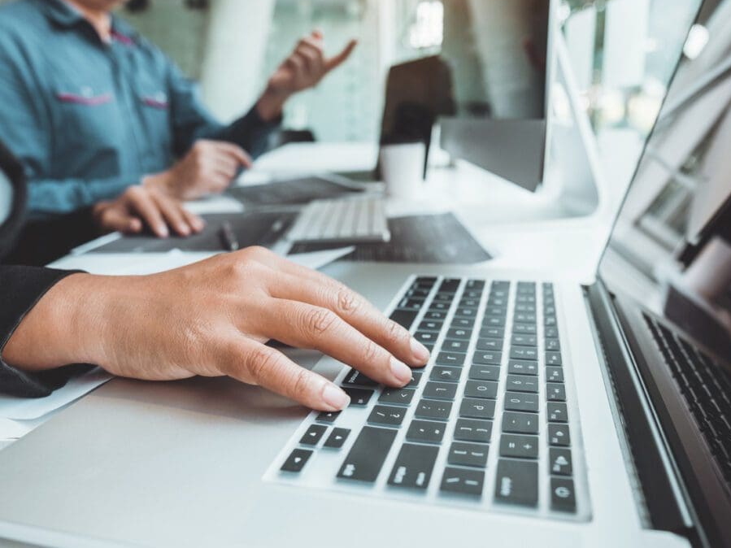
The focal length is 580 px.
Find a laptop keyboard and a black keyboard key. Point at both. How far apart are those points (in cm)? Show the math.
Laptop keyboard: pixel (457, 409), depth: about 26.6 cm
Black keyboard key: pixel (367, 454), depth: about 24.2 cm
Difference in the image plane: about 4.2 cm
Depth difference = 26.6 - 24.2 = 2.4 cm
Total distance = sqrt(difference in the image plane^2 + depth difference^2) = sqrt(4.2^2 + 2.4^2) = 4.8 cm
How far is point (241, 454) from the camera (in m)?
0.247
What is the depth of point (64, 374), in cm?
30.7
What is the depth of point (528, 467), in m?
0.235
